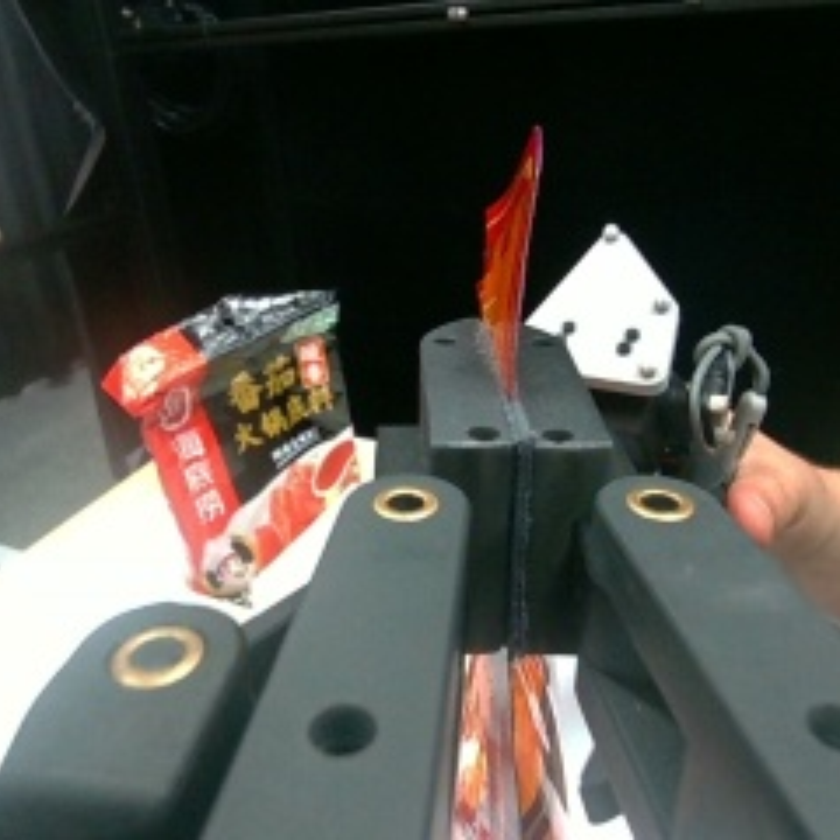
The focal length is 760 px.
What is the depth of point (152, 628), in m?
0.062
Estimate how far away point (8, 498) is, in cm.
196.5
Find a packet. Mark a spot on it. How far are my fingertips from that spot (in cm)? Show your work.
Where the fingertips would meet: at (470, 388), depth ≈ 10.8 cm
Packet: at (229, 383), depth ≈ 44.9 cm
Forward = object depth − fingertip depth = 44.9 − 10.8 = 34.1 cm
Right of the fingertips ≈ -12.7 cm
Down from the fingertips ≈ -1.8 cm
Distance = √(forward² + right² + down²) = √(34.1² + (-12.7)² + (-1.8)²) = 36.4 cm
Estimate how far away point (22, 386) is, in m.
2.521
